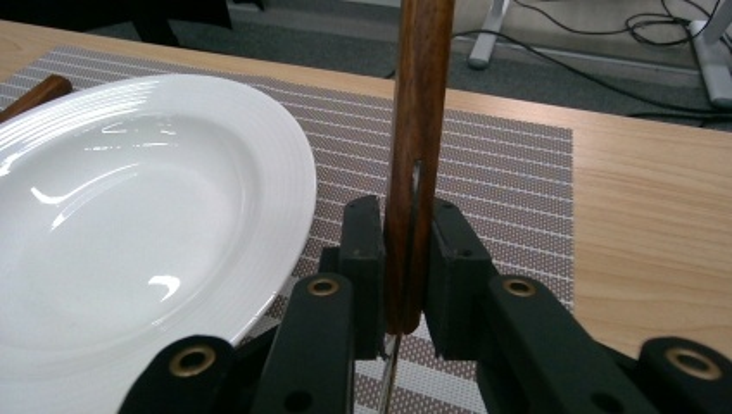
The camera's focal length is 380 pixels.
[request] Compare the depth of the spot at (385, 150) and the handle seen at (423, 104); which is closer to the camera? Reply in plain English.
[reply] The handle seen at (423, 104) is nearer the lens.
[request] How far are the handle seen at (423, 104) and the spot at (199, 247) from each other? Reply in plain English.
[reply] I'd say 16.1cm.
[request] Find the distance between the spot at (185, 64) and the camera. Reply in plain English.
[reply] The depth is 31.5cm.
